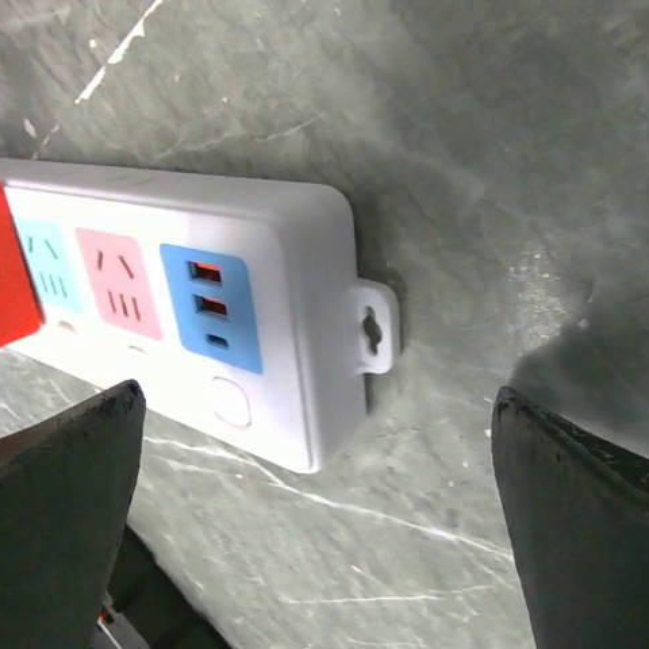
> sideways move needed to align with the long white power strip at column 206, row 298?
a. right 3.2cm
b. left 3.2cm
b.
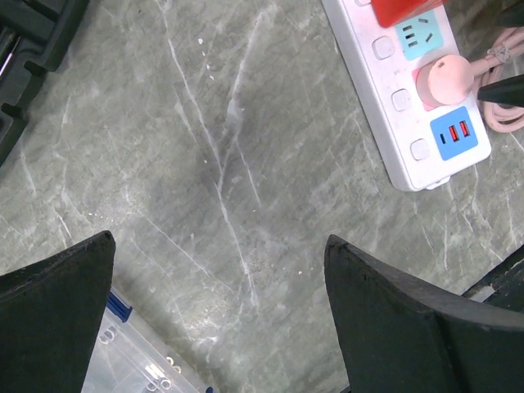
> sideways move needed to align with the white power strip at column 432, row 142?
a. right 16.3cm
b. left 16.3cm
a.
